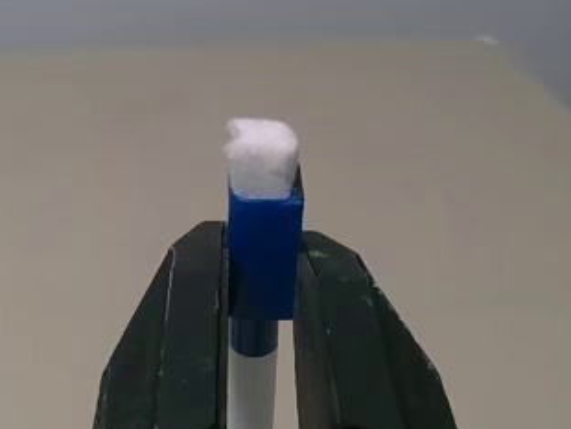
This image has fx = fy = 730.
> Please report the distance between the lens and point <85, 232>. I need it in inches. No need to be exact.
It's about 22 in away.
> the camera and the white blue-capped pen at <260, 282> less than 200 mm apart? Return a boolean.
true
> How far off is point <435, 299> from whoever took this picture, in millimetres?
It's about 490 mm away.
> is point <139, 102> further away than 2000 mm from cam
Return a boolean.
false
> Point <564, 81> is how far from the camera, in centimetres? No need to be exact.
Approximately 148 cm.
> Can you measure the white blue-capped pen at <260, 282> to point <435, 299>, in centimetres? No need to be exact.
About 39 cm.
